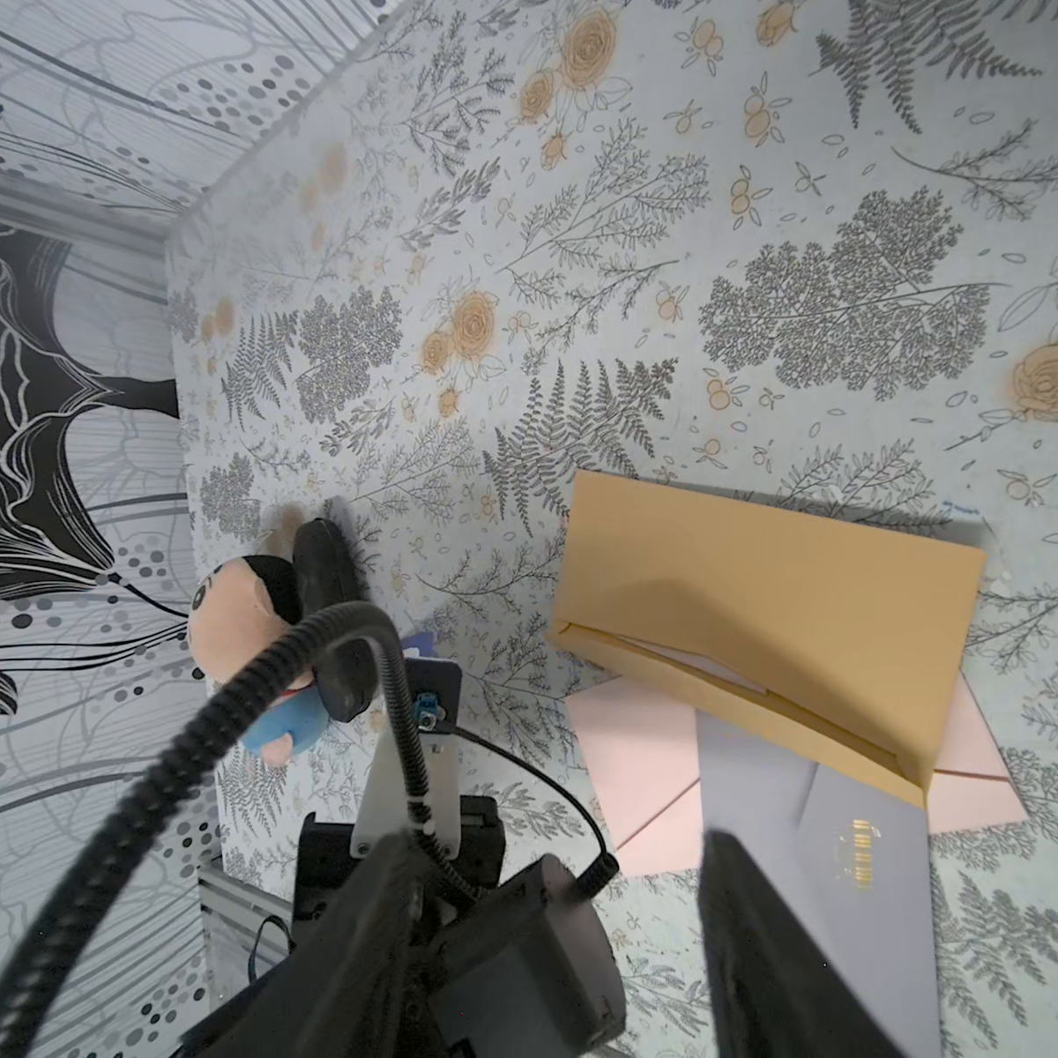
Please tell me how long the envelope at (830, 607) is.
21.8cm.

